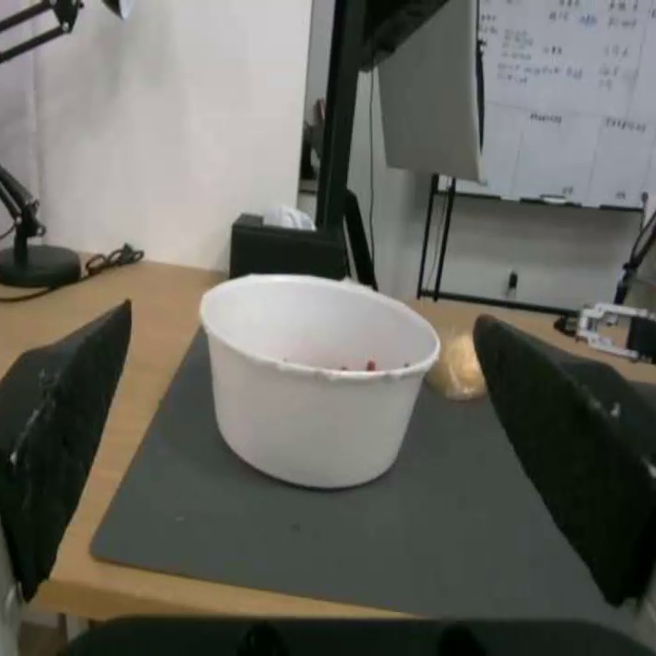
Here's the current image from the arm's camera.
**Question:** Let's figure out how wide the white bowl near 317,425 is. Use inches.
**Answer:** Maybe 7.1 inches.

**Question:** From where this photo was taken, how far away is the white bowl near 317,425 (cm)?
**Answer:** It's 34.5 centimetres away.

